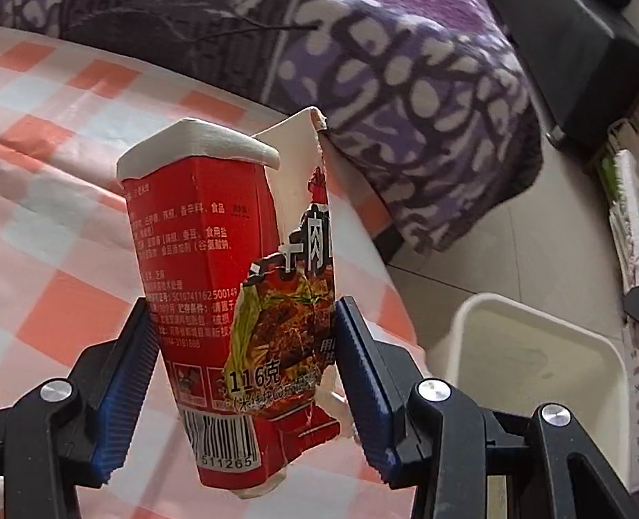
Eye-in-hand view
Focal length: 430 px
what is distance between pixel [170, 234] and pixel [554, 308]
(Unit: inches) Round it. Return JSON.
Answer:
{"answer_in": 32}
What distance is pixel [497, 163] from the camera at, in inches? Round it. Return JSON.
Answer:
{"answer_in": 17}
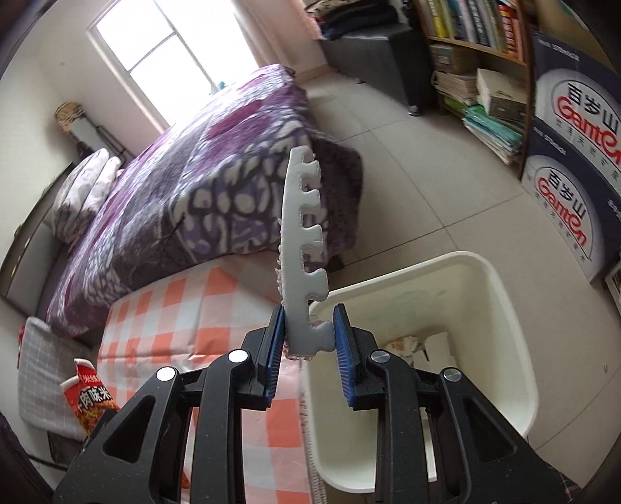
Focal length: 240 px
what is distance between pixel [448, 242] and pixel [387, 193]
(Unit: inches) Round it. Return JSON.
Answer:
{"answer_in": 10}
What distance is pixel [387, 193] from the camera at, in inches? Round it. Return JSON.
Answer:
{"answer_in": 27}
